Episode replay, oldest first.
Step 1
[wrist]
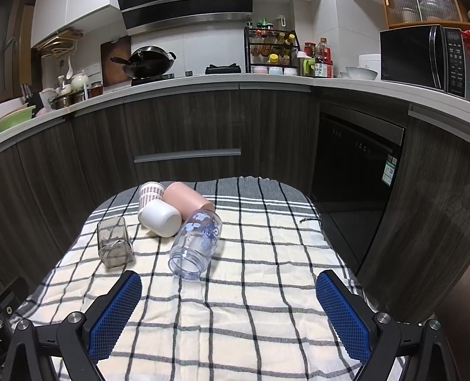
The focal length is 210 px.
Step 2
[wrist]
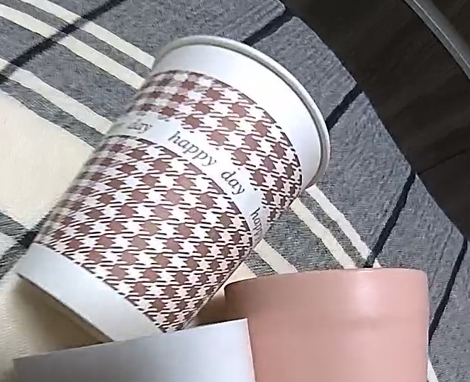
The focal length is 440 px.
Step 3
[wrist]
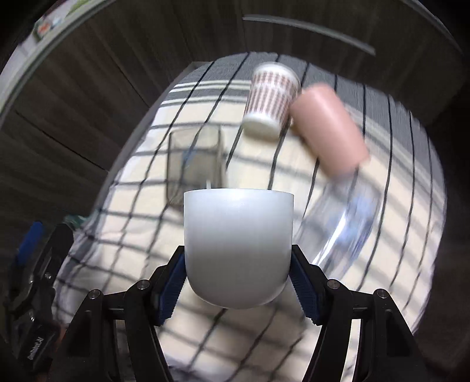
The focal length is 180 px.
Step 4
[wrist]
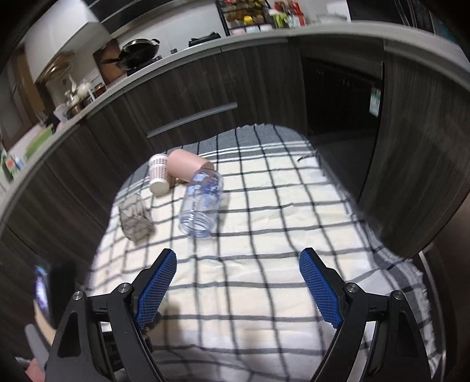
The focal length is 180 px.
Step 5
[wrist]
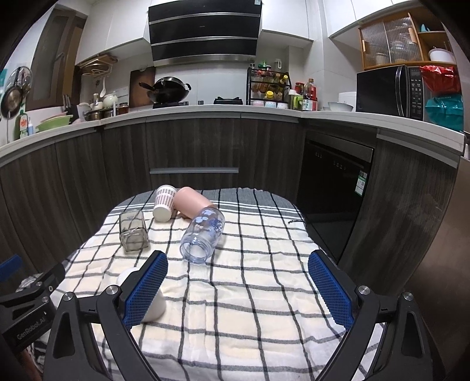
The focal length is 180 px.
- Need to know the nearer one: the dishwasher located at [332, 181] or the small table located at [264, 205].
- the small table
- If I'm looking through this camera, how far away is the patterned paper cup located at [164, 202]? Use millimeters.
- 448mm
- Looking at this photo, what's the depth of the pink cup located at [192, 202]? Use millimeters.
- 448mm
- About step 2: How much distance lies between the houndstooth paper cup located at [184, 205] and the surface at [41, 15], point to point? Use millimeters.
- 141mm
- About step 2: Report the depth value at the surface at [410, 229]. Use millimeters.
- 250mm
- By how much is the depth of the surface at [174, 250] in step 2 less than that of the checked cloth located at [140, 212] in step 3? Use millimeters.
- 123mm
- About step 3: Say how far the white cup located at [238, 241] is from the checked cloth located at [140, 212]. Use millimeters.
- 210mm
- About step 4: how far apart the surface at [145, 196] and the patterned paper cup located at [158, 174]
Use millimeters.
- 91mm
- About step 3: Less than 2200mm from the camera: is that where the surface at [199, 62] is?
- yes
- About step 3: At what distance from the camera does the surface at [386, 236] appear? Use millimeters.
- 184mm
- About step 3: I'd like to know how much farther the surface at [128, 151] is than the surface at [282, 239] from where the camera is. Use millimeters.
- 728mm
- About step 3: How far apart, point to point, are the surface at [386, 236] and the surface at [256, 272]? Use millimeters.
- 222mm
